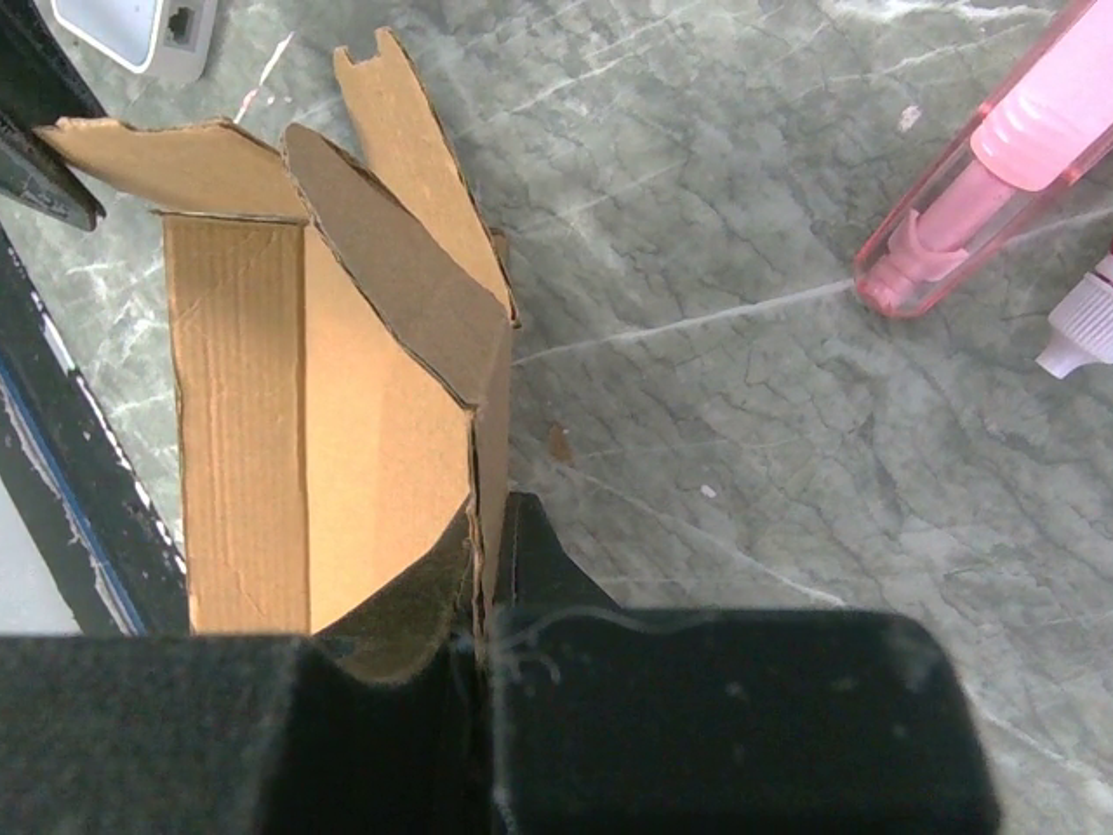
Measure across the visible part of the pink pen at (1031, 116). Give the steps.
True size ≈ 2.5 cm
Edge pixels: (1001, 83), (1083, 174)
Apparent size = √((1083 - 1001)² + (174 - 83)²) = 122 px
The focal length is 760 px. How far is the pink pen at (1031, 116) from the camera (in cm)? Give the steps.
Depth = focal length · true size / apparent size = 760 · 2.5 / 122 = 15.6 cm
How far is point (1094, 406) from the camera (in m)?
0.167
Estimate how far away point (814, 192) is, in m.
0.188
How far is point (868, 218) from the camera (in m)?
0.183
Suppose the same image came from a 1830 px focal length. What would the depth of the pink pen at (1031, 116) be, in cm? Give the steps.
Depth = focal length · true size / apparent size = 1830 · 2.5 / 122 = 37.5 cm
